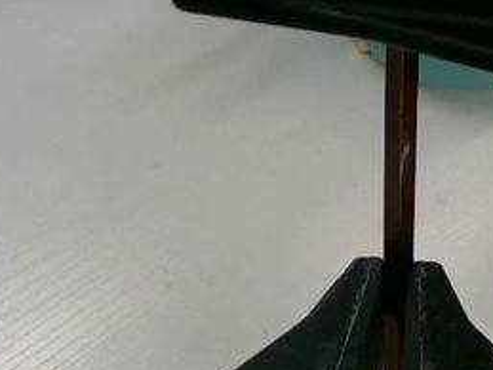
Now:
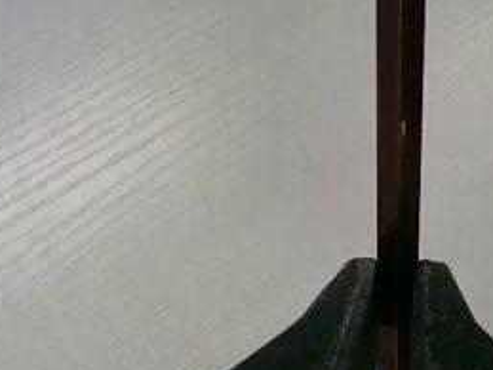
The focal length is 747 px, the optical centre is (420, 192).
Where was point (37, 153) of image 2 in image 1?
out of view
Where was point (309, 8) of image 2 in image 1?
[175, 157]
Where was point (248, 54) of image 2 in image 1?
[121, 194]
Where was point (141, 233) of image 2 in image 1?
[17, 347]
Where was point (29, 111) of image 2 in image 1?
out of view
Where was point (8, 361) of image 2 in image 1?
out of view
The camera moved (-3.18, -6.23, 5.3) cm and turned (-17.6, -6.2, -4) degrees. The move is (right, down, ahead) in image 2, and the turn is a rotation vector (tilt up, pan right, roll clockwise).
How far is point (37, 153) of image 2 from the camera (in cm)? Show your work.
Match in image 1: out of view, so can't triangulate
Depth ≈ 28.5 cm
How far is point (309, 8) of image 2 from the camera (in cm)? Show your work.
Match in image 1: (175, 157)
Lens distortion: small
Corrected for the turn = (175, 157) rotated by (17.6, 6.2, 4) degrees = (260, -95)
Parallax in y = -95 − 8 = -103 px
Pixels from centre = -95 − 192 = -287 px
Depth = (focal length × move down − pixels from centre × move ahead) ÷ parallax = (747 × (-6.23) − (-287) × 5.3) ÷ (-103) = (-4653.81 − (-1521.1)) ÷ (-103) = -3132.71 ÷ (-103) = 30.4 cm
